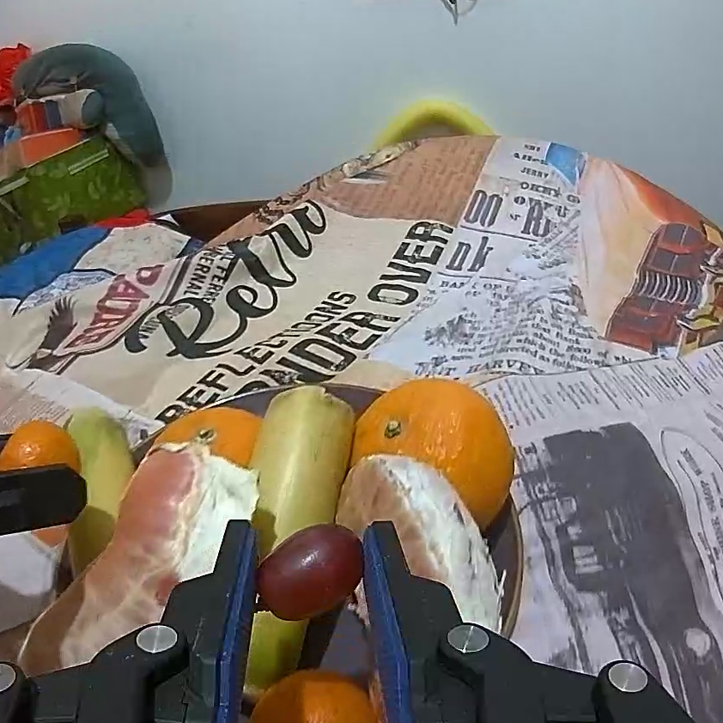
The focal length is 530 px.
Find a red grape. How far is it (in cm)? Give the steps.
Pixel: (309, 569)
Edge pixels: (296, 531), (323, 612)
Apparent size = √((323 − 296)² + (612 − 531)²) = 85 px
Physical size ≈ 1.9 cm
Depth = focal length × physical size ÷ apparent size = 530 × 1.9 ÷ 85 = 11.8 cm
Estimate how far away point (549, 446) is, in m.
0.232
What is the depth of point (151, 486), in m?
0.170
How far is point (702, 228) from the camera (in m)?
0.413
